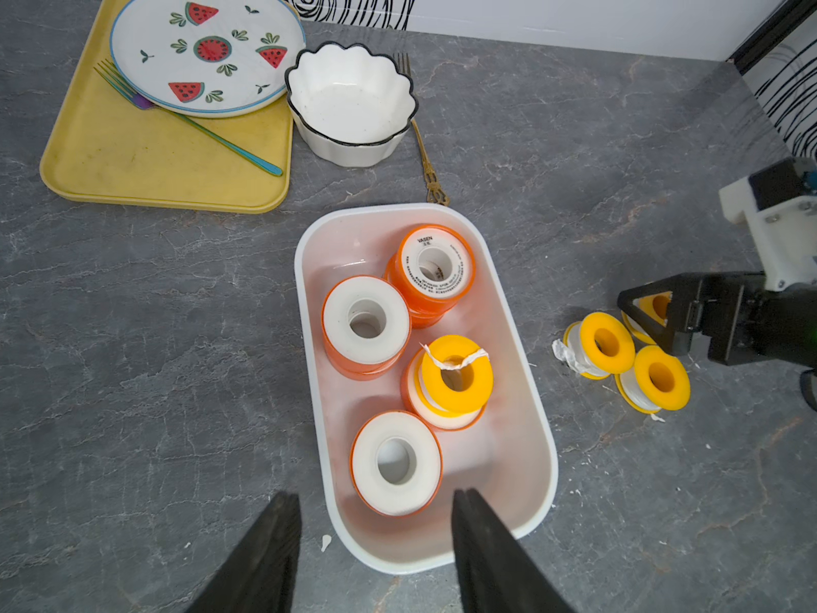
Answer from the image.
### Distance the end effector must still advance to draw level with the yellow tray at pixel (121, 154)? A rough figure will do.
31 centimetres

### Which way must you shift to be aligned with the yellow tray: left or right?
left

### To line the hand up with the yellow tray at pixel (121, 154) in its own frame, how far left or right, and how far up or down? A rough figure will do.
left 25 centimetres, then up 6 centimetres

